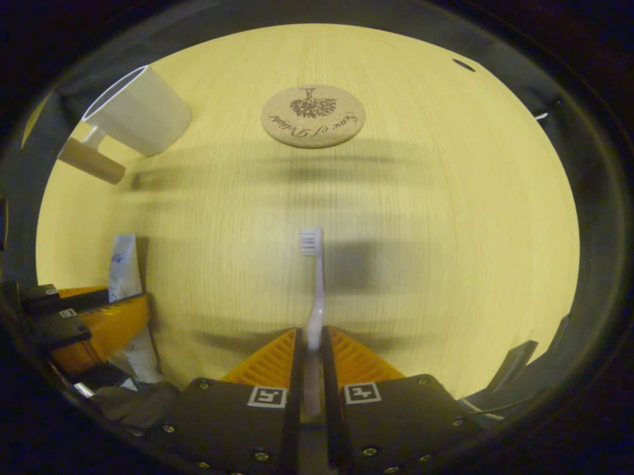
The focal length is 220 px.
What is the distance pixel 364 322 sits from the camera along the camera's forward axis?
12.7cm

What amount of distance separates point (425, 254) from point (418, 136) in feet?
0.365

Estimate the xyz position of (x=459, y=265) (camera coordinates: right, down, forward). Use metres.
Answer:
(0.107, 0.023, 0.132)

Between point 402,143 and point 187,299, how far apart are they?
0.211m

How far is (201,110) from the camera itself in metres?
0.148

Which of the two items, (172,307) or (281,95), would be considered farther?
(281,95)

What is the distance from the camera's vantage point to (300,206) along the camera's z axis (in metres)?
0.136

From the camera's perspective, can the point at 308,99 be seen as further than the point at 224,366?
Yes

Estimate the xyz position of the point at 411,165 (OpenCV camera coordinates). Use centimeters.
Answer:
(7.2, -6.2, 14.2)

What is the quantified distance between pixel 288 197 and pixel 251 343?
116 millimetres

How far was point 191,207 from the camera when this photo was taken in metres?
0.135

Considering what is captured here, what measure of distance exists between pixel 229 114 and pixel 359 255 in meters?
0.173

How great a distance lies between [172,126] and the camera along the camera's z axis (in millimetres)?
125

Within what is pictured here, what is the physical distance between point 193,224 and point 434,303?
0.184 metres

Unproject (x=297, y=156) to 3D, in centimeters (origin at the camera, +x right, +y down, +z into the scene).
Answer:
(-1.3, -6.6, 14.1)

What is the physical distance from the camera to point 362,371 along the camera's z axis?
8.3cm

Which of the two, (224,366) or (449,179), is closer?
(224,366)

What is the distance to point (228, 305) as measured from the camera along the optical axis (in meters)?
0.127

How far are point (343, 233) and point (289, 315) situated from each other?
6.9 centimetres

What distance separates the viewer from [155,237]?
0.131 metres

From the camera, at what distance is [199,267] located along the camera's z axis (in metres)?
0.130
